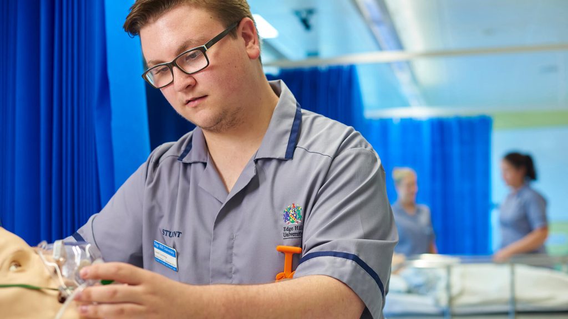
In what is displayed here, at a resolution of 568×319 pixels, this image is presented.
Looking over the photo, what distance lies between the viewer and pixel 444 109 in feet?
25.7

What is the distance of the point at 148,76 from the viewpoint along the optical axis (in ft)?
4.07

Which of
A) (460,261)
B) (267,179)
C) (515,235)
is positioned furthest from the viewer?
(515,235)

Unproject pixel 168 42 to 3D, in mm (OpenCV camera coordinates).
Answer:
(-243, -245, 1130)

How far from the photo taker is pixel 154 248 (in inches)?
50.7

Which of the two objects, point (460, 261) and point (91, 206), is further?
point (460, 261)

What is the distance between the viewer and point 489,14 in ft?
14.1

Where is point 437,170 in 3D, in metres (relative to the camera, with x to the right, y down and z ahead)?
(2.11, 0.16, 7.38)

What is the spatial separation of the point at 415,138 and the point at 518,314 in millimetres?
4359

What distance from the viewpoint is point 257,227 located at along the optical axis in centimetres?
116

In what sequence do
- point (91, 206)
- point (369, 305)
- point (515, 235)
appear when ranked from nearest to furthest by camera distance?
1. point (369, 305)
2. point (91, 206)
3. point (515, 235)

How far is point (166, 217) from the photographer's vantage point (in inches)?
50.4

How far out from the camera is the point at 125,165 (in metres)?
1.64

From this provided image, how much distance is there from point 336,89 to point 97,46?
2.46 meters

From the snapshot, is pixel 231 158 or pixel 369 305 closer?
pixel 369 305

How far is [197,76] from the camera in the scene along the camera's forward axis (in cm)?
114

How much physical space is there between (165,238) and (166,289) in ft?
1.98

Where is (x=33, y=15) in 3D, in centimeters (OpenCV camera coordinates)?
(-73, -42, 156)

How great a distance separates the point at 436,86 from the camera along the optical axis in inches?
286

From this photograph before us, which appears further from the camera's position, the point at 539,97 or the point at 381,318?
the point at 539,97

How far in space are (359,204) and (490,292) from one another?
276cm

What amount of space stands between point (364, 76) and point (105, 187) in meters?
4.94

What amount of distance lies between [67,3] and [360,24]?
324 cm
